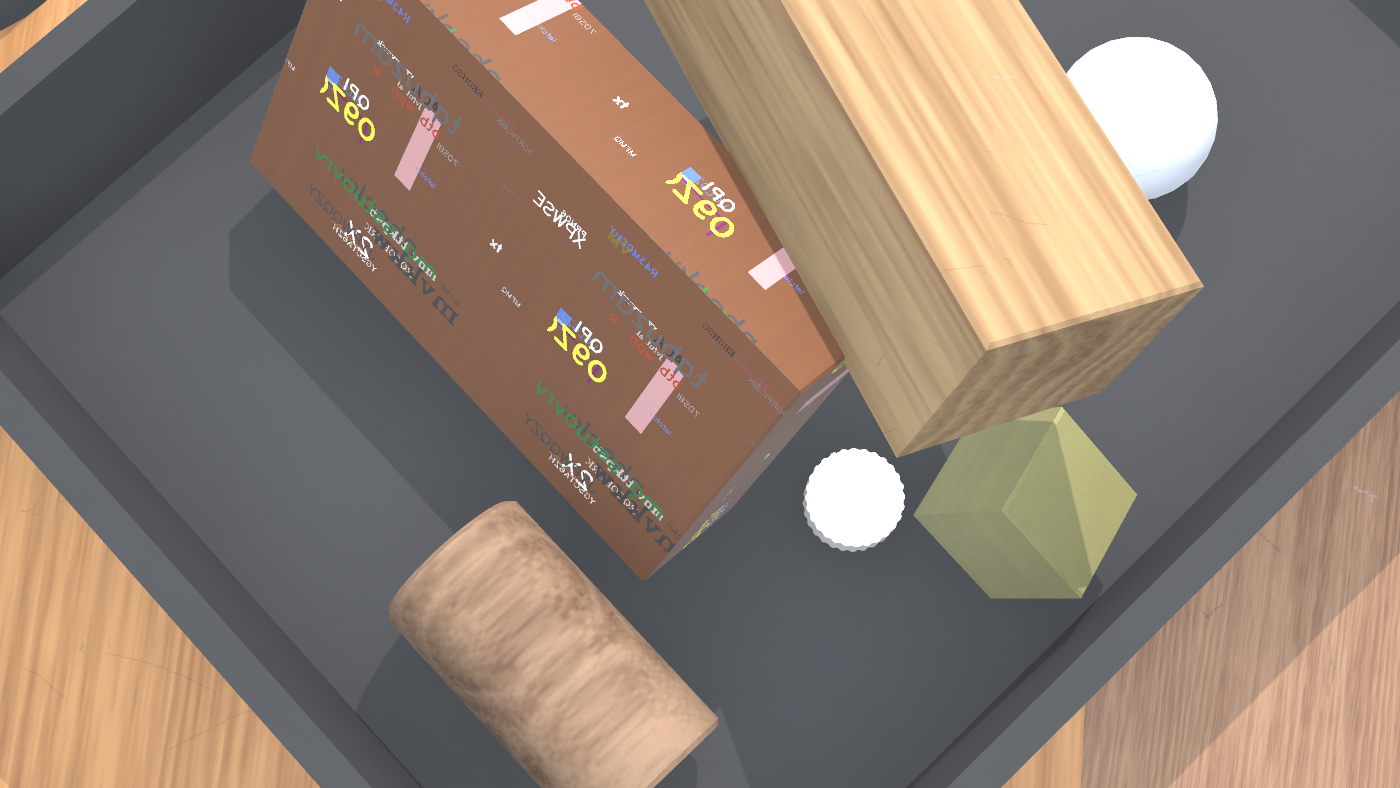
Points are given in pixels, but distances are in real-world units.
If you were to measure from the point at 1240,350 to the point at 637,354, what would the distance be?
18.7 centimetres

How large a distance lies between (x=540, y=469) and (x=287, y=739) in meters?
0.103

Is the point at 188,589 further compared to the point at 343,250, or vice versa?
the point at 343,250

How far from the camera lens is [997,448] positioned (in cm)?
47.9

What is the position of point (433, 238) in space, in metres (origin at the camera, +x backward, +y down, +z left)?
(-0.473, -0.041, 0.070)

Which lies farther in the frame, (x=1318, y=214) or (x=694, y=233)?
(x=1318, y=214)

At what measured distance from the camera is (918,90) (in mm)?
413

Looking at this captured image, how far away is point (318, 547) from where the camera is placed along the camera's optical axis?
1.674 ft

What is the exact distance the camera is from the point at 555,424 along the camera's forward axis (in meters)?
0.478

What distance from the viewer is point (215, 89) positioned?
533 mm

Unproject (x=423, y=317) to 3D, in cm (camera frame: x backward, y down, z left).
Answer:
(-49.2, -2.1, 7.5)

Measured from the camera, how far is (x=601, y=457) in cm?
47.2

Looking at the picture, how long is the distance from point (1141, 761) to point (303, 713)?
22.9cm

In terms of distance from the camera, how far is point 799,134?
16.64 inches

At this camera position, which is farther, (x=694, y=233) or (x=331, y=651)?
(x=331, y=651)

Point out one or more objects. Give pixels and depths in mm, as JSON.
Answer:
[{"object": "ball", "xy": [1150, 108], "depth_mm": 488}, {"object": "cap", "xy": [853, 499], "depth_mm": 500}]

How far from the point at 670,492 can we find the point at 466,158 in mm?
98

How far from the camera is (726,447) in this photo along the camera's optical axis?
0.441 meters
